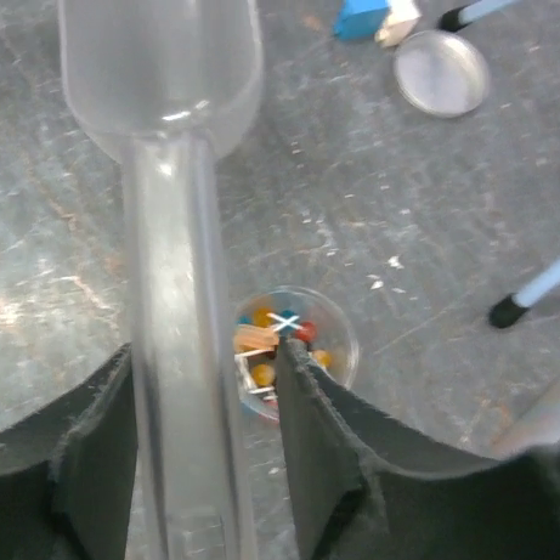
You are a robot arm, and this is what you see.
- the translucent scoop seen at [160, 55] left-right relation to gripper: Left.
- fingertips to the translucent scoop seen at [160, 55] along approach axis: 58 millimetres.
